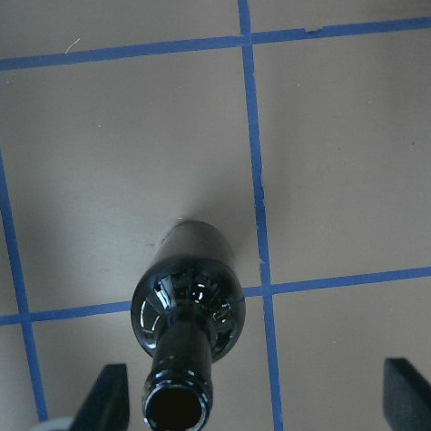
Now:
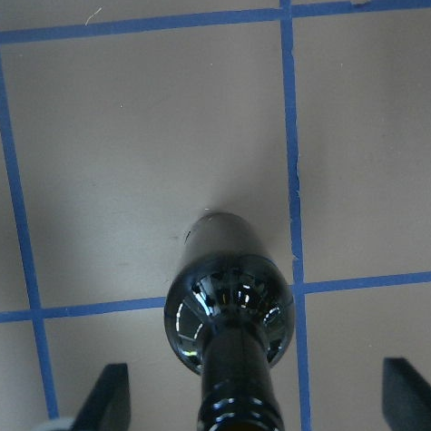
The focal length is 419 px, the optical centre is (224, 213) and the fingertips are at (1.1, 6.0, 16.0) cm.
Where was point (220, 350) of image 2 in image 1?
[170, 336]
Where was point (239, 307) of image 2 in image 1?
[193, 302]
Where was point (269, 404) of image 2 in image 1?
[201, 376]
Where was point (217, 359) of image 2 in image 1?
[167, 343]
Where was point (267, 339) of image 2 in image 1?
[214, 330]
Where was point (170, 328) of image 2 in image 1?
[136, 325]
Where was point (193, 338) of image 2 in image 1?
[152, 330]
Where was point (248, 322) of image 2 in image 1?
[199, 315]
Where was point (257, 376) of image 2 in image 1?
[197, 355]
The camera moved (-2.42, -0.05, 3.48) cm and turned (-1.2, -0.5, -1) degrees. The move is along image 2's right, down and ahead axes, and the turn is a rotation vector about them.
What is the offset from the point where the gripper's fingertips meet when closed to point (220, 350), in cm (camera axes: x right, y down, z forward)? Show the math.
In image 1: (170, 336)
Lens distortion: small
Corrected for the turn = (170, 336) rotated by (1.2, 0.5, 1) degrees = (172, 325)
Disparity in x = 172 − 220 = -48 px
Pixels from centre = 172 − 224 = -52 px
Depth = (focal length × move right − pixels from centre × move ahead) / disparity = (419 × (-2.42) − (-52) × 3.48) / (-48) = (-1013.98 − (-180.96)) / (-48) = -833.02 / (-48) = 17.4 cm
Right of the camera = (x − centre x) × depth / focal length = (220 − 224) × 17.4 / 419 = -0.2 cm
Down from the camera = (y − centre y) × depth / focal length = (350 − 213) × 17.4 / 419 = 5.7 cm
Offset = (right, down, depth) − fingertips = (-0.2, 5.7, 17.4) − (1.1, 6.0, 16.0) = (-1.3, -0.3, 1.4) cm
If I closed now, would that point be between the fingertips? maybe
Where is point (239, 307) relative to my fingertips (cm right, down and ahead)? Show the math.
In image 1: (193, 302)
Lens distortion: small
Corrected for the turn = (193, 302) rotated by (1.2, 0.5, 1) degrees = (195, 292)
Disparity in x = 195 − 239 = -44 px
Pixels from centre = 195 − 224 = -29 px
Depth = (focal length × move right − pixels from centre × move ahead) / disparity = (419 × (-2.42) − (-29) × 3.48) / (-44) = (-1013.98 − (-100.92)) / (-44) = -913.06 / (-44) = 20.8 cm
Right of the camera = (x − centre x) × depth / focal length = (239 − 224) × 20.8 / 419 = 0.7 cm
Down from the camera = (y − centre y) × depth / focal length = (307 − 213) × 20.8 / 419 = 4.7 cm
Offset = (right, down, depth) − fingertips = (0.7, 4.7, 20.8) − (1.1, 6.0, 16.0) = (-0.4, -1.3, 4.8) cm
If I closed now, would that point be between the fingertips? no
